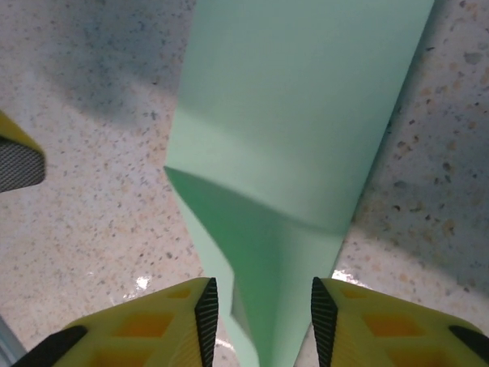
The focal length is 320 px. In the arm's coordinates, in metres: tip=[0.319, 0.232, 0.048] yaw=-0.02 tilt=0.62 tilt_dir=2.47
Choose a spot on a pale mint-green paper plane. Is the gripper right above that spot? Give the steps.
Pale mint-green paper plane: at (295, 65)
Where the gripper would land: (313, 253)
Offset right in the picture ≈ -0.006 m
Offset up in the picture ≈ 0.073 m
Picture right, in the arm's axes = (cos(yaw), sin(yaw)) = (cos(-0.02), sin(-0.02)) = (1.000, -0.020)
Picture up, in the arm's axes = (-sin(yaw), cos(yaw)) = (0.020, 1.000)
Move = offset right × picture right + offset up × picture up = -0.006 × (1.000, -0.020) + 0.073 × (0.020, 1.000) = (-0.005, 0.073) m
Target = tip + move = (0.319, 0.232) + (-0.005, 0.073) = (0.314, 0.305) m
Distance to move = √((-0.005)² + 0.073²) = 0.073 m
Lined up (within 0.02 m)? 0.073 ≥ 0.02, so no
